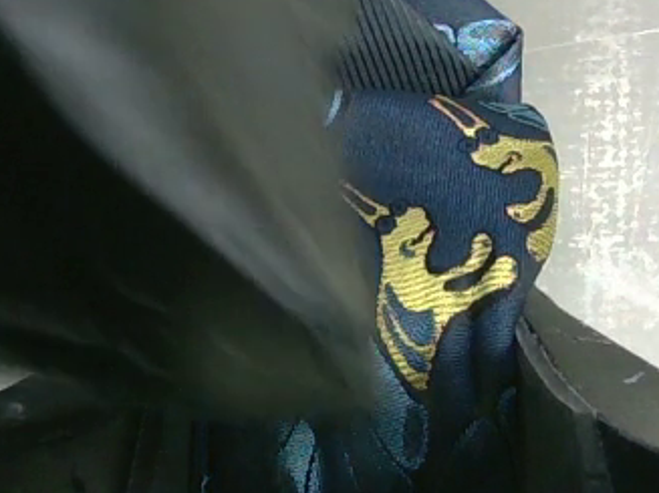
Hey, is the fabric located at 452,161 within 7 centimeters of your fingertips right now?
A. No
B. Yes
B
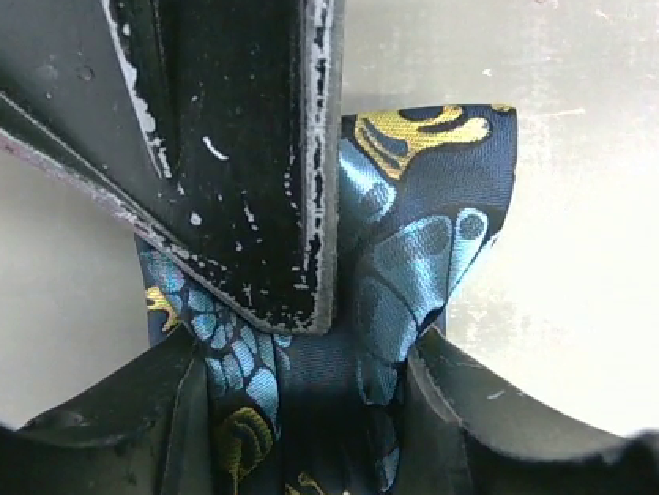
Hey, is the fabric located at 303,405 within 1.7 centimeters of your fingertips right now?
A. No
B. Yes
A
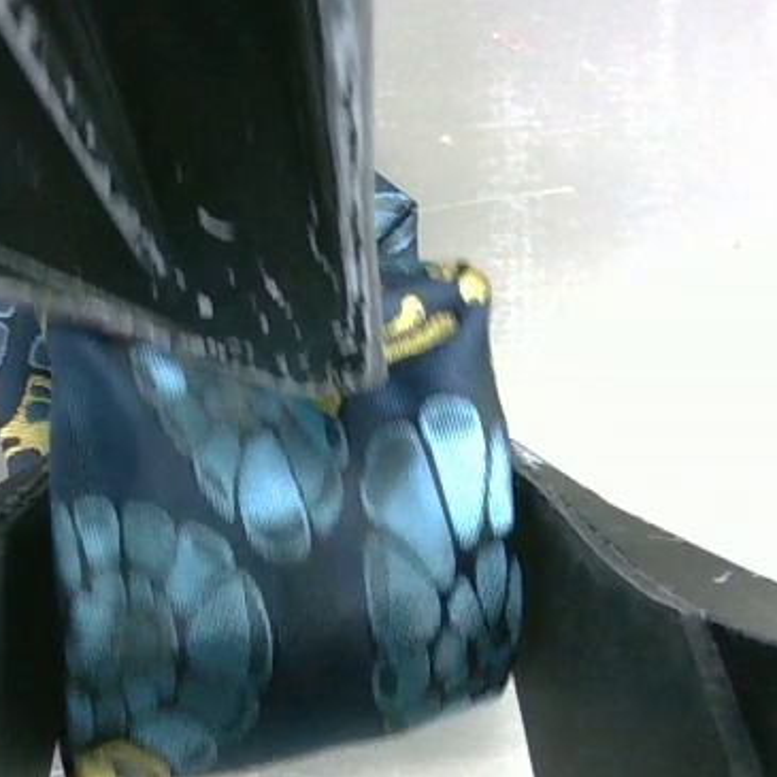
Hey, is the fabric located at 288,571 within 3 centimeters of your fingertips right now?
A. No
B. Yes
A
